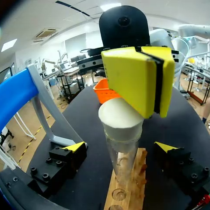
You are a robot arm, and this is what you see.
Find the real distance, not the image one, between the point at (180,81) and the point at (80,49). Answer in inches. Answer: 218.8 inches
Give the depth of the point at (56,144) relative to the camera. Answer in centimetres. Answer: 29.3 centimetres
